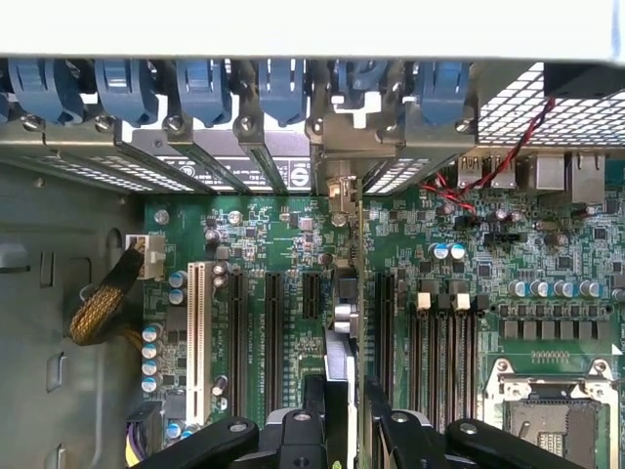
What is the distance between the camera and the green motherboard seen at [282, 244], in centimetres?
Its depth is about 21.8 centimetres.

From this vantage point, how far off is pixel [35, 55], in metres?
Approximately 0.067 metres.

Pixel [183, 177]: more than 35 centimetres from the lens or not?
No.

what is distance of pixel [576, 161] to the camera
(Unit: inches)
I'd estimate 7.4 inches.

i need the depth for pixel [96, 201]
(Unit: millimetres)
Depth: 182 millimetres.

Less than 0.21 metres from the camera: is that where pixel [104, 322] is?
Yes.

